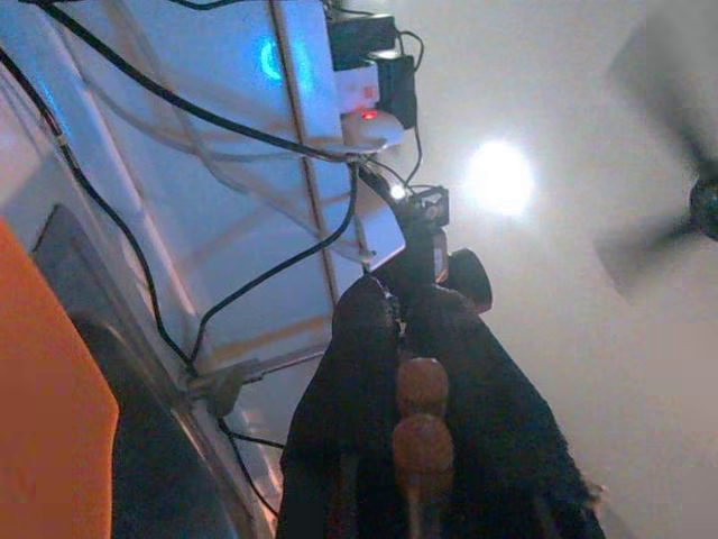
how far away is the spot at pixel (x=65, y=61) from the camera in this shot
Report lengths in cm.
33.0 cm

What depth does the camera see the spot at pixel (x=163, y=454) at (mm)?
469 mm

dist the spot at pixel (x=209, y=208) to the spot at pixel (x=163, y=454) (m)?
0.258 m

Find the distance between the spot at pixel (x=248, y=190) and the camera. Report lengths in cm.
43.1 cm

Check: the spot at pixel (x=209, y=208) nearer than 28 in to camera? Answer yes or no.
yes

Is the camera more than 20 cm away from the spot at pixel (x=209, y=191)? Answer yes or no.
yes

